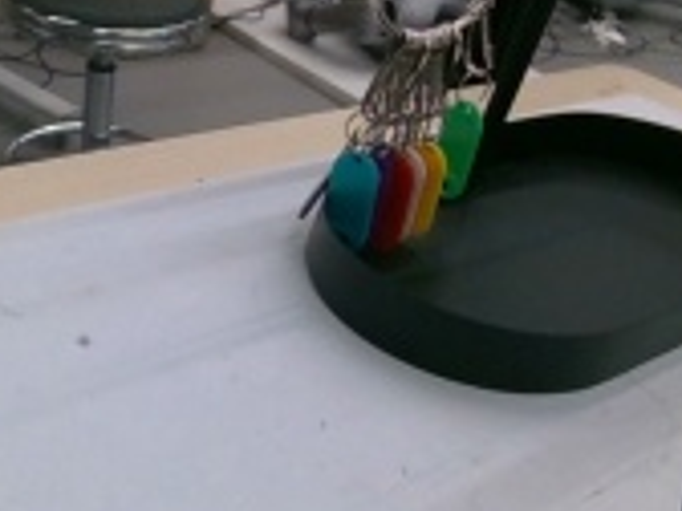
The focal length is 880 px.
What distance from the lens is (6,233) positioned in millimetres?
378

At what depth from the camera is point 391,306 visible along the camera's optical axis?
1.161 ft

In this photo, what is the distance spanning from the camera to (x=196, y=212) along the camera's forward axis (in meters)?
0.430

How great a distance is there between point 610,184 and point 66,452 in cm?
38.3

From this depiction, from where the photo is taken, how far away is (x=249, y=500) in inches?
11.02

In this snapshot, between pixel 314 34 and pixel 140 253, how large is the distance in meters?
2.370

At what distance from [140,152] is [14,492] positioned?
295 mm

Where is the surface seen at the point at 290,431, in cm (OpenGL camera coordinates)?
(-1.9, -6.3, -31.2)

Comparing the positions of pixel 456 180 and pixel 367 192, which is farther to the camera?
pixel 456 180

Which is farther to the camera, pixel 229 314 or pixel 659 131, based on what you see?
pixel 659 131

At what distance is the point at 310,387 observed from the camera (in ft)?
1.100

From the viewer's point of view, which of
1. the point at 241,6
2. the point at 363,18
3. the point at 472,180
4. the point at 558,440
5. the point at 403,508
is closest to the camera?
the point at 403,508

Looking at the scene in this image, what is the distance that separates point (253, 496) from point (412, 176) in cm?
18.0

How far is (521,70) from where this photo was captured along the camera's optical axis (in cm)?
47.0

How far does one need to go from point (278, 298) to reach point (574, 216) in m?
0.200

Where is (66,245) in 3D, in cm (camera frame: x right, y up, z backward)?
(-12.2, 0.5, -38.0)

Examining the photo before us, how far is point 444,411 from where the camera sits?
34.1 cm

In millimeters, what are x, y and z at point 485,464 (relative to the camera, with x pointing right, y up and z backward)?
(49, -74, -321)

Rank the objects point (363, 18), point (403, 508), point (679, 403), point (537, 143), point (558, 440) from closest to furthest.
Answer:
1. point (403, 508)
2. point (558, 440)
3. point (679, 403)
4. point (537, 143)
5. point (363, 18)

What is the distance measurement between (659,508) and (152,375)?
18.4 cm

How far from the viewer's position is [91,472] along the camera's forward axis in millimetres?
273

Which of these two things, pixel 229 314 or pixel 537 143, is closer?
pixel 229 314

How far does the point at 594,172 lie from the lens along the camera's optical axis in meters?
0.565
